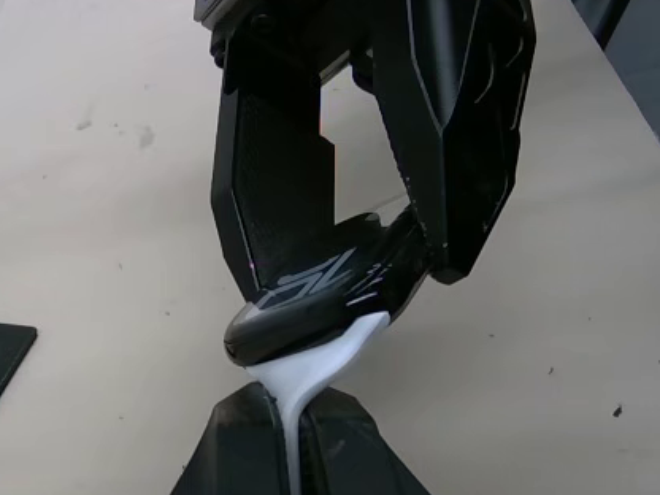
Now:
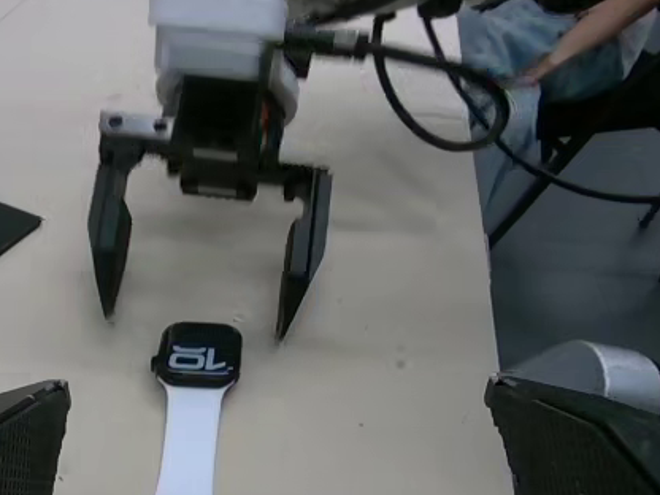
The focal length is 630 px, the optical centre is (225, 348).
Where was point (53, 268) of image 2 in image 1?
[65, 400]
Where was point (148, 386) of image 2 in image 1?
out of view
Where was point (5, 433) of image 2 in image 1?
on the gripper
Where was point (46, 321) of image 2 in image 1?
[74, 490]
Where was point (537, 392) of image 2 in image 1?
on the gripper
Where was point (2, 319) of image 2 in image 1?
out of view
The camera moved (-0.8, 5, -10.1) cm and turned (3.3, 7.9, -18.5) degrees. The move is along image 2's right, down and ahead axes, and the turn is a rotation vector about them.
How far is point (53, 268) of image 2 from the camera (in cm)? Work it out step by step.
Same point in image 1: (65, 400)
Lens distortion: small
Without the rotation = (65, 400) rotated by (-3.3, -7.9, 18.5) degrees = (-46, 369)
Disparity in y = 369 − 268 = 101 px
Pixels from centre = 369 − 348 = 21 px
Depth = (focal length × move down − pixels from centre × move ahead) ÷ disparity = (630 × 5 − 21 × (-10.1)) ÷ 101 = (3150 − (-212.1)) ÷ 101 = 3362.1 ÷ 101 = 33.3 cm
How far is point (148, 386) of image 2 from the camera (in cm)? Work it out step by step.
Same point in image 1: out of view, so can't triangulate
Depth by eye ≈ 27.2 cm
